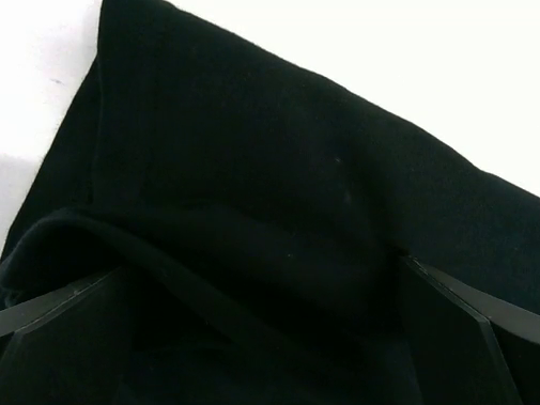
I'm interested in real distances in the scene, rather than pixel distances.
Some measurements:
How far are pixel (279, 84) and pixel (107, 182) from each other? The estimated distance from pixel (107, 182) to pixel (279, 84) is 6.0 centimetres.
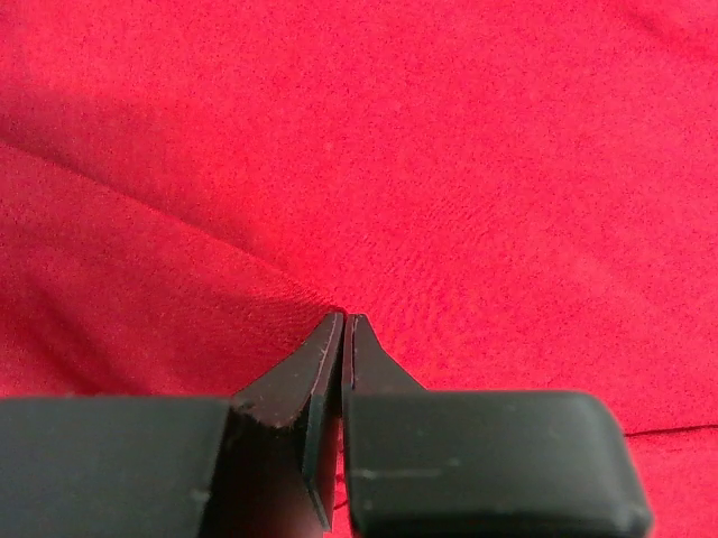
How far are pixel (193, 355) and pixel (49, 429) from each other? The estimated distance from pixel (49, 429) to pixel (193, 355) is 13.0 centimetres.
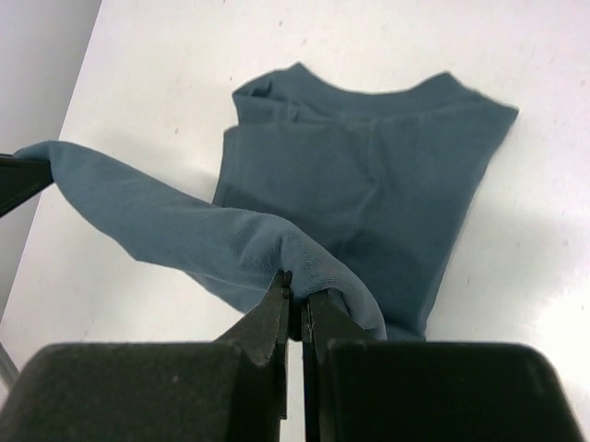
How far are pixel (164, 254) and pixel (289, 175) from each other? The estimated distance from pixel (289, 175) to pixel (164, 254) is 16.9 centimetres.
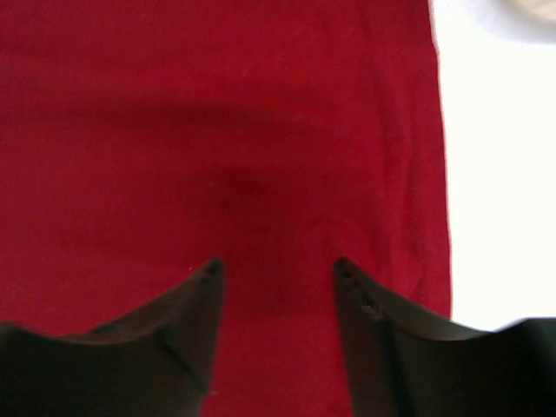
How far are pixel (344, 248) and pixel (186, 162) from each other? The estimated distance from pixel (186, 162) to pixel (344, 248) is 10.7 centimetres.
